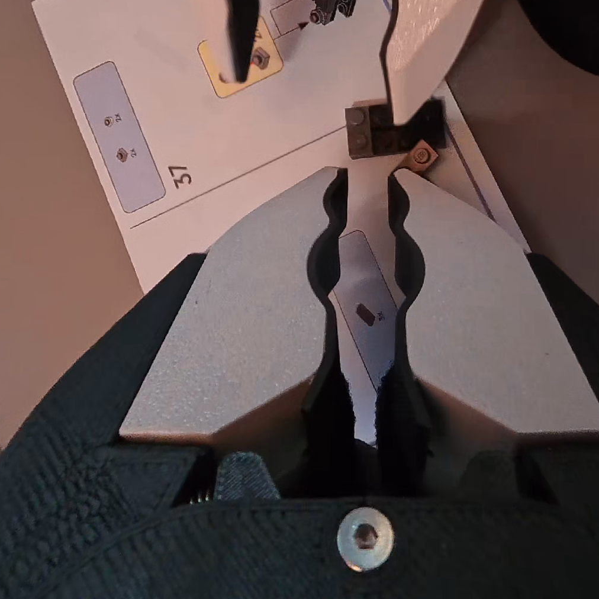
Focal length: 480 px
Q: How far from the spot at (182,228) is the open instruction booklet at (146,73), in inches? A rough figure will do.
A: 2
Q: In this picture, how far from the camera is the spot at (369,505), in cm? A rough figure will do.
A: 6
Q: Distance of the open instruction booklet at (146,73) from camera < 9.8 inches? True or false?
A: True.
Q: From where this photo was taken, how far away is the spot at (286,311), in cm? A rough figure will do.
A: 8
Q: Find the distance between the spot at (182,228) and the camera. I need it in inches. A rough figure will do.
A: 7
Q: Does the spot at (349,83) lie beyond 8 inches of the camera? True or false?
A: False.
